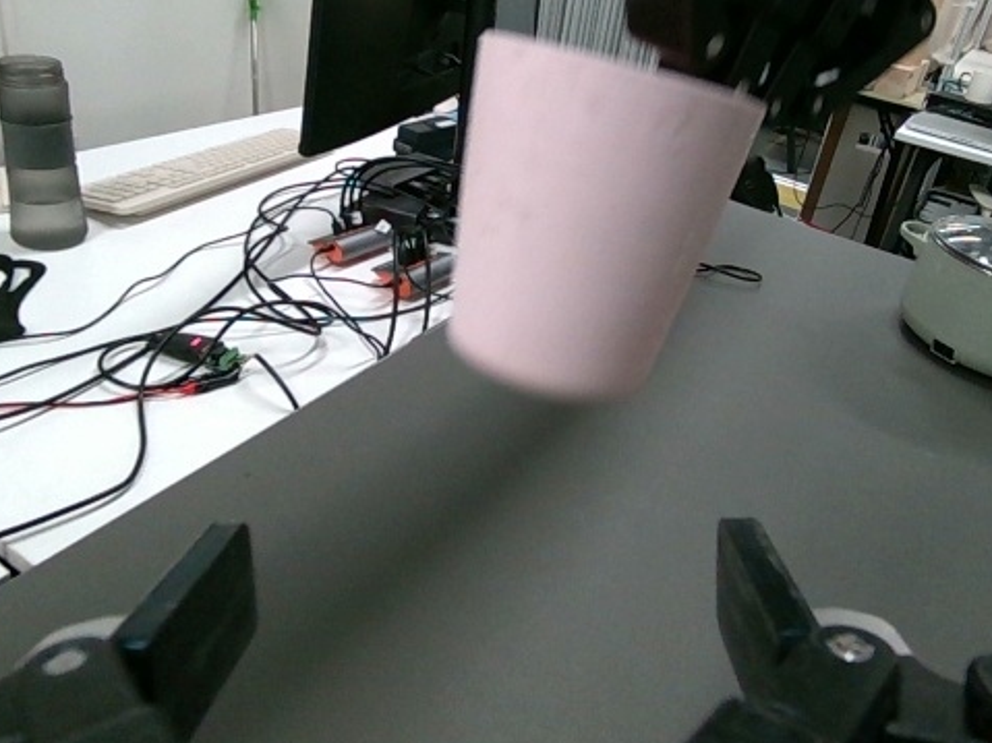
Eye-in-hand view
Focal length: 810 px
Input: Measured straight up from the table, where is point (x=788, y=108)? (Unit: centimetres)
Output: 41.1
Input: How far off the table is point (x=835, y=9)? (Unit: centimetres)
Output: 44.2
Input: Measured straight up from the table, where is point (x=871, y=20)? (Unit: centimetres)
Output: 44.0
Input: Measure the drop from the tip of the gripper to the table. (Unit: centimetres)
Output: 33.8
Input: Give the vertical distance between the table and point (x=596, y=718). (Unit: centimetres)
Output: 0.0
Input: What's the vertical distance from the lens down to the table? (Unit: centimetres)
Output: 46.6
